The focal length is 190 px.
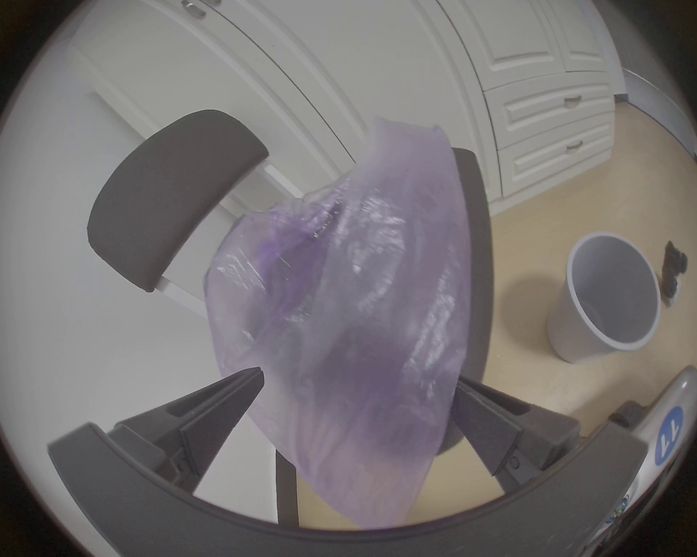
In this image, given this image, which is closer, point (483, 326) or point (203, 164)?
point (483, 326)

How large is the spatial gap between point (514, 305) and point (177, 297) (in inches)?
30.90

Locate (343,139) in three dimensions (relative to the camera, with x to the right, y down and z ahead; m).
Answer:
(-0.012, -0.349, 0.401)

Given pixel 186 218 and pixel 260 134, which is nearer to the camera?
pixel 186 218

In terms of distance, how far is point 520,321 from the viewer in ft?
1.28

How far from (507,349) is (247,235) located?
607 millimetres

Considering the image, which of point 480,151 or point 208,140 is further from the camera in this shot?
point 480,151

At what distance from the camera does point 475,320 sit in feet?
0.36

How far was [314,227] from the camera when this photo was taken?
26.3 cm

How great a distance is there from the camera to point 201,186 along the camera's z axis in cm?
26.8

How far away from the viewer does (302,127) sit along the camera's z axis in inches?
14.57

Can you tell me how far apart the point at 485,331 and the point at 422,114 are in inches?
20.11

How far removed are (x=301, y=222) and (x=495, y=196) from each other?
66.8 cm

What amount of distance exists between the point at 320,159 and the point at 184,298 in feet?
1.46

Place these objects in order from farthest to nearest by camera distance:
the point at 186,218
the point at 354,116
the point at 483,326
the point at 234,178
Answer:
the point at 354,116 → the point at 234,178 → the point at 186,218 → the point at 483,326

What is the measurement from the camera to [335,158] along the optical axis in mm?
439

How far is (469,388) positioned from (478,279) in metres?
0.09

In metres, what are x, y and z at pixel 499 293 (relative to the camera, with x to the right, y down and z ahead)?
(0.448, 0.043, 0.464)

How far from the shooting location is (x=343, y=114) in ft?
1.16

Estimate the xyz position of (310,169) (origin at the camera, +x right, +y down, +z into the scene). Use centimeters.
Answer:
(-10.2, -29.7, 45.7)

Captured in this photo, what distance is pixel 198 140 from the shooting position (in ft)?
0.83

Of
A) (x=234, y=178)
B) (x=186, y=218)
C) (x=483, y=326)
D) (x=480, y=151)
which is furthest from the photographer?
(x=480, y=151)

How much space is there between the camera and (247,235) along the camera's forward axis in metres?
0.20
